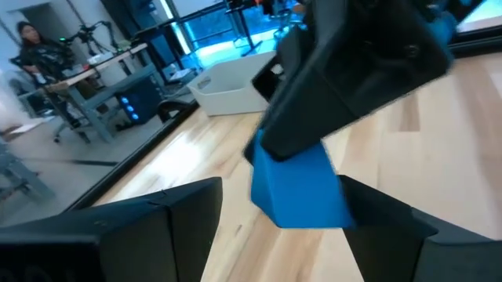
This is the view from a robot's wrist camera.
How far off is the small blue block at (x=296, y=194) from whoever took this picture in cm?
9.3 centimeters
